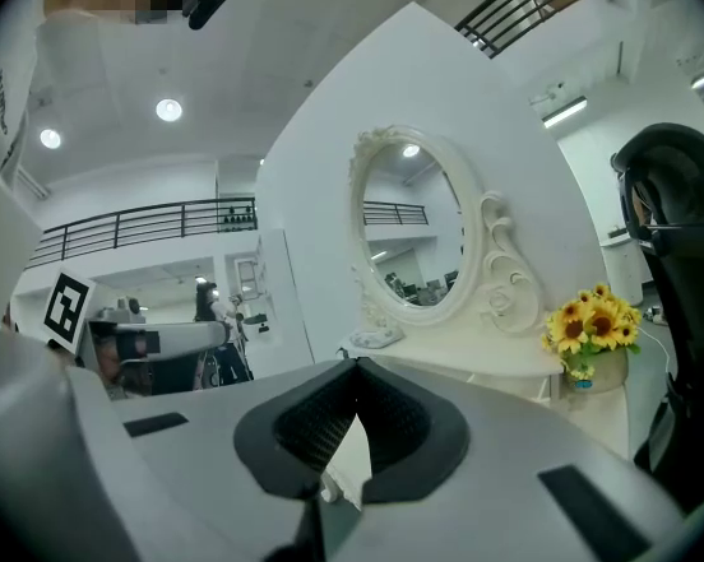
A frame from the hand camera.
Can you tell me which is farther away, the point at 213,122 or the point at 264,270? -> point at 213,122
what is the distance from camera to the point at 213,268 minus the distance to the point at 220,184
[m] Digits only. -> -0.84
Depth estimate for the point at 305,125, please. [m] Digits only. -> 1.12
